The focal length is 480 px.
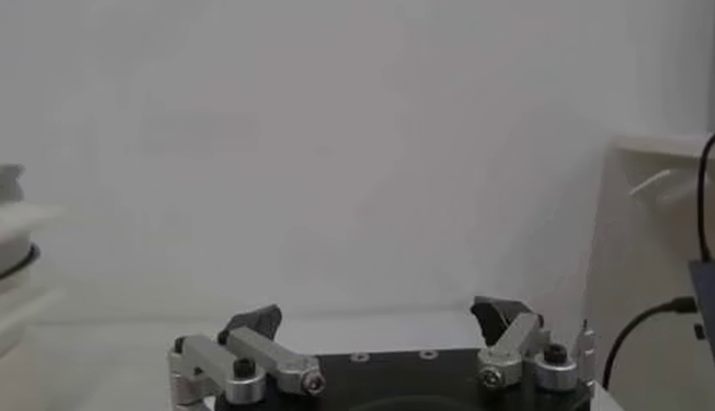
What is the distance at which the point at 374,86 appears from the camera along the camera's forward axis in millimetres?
575

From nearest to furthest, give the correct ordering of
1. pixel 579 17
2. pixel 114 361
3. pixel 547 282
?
pixel 114 361 → pixel 579 17 → pixel 547 282

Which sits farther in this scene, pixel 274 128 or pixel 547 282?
pixel 547 282

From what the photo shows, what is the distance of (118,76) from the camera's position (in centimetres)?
55.8

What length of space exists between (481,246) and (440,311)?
10.0 centimetres

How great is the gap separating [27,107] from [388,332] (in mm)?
506

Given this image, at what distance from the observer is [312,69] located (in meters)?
0.567

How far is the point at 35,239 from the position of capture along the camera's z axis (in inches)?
23.25

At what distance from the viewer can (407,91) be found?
579mm

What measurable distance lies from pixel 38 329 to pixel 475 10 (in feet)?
2.203

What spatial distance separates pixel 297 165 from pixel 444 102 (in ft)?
0.645

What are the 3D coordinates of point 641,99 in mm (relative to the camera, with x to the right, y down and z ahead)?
(361, -134, 602)

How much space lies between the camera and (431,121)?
0.589 meters

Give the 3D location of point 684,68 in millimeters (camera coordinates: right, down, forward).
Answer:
(414, -174, 598)

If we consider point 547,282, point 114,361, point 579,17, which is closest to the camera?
point 114,361

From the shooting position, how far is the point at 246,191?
591mm

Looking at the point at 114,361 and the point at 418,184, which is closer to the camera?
the point at 114,361

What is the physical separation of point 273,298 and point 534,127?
39.8 centimetres

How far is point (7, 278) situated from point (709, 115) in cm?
77.9

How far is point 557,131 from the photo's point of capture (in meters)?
0.602

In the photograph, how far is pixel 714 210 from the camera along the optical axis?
0.496m

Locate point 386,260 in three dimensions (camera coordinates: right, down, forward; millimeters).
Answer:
(38, 71, 619)

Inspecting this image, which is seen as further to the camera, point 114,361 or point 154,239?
point 154,239
